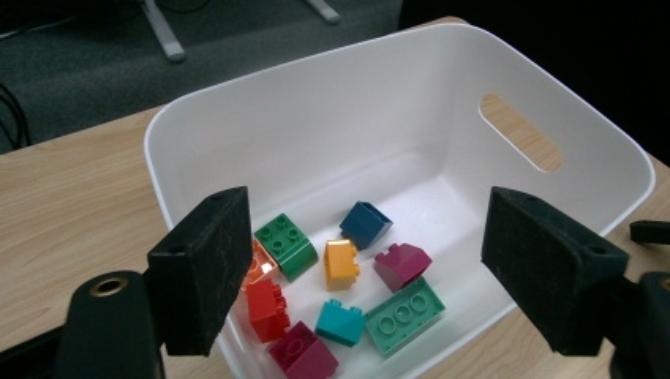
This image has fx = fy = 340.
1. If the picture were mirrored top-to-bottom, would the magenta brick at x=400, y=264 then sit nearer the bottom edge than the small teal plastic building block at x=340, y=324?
yes
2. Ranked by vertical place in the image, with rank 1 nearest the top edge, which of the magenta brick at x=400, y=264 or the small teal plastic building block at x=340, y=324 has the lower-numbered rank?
the magenta brick
